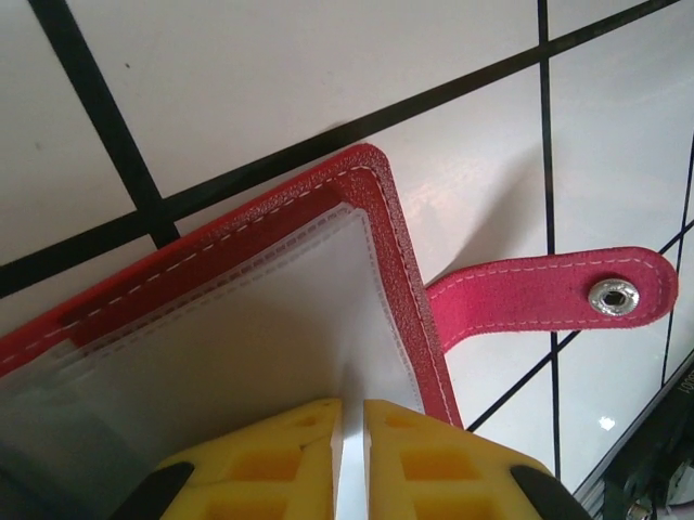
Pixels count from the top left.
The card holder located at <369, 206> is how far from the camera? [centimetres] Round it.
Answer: 8 centimetres
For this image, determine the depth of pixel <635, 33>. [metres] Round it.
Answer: 0.13 metres
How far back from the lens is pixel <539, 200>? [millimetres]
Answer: 122 millimetres
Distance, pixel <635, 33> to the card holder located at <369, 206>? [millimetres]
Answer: 109 millimetres
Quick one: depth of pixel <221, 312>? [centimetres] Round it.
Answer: 7 centimetres
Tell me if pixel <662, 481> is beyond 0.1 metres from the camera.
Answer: yes
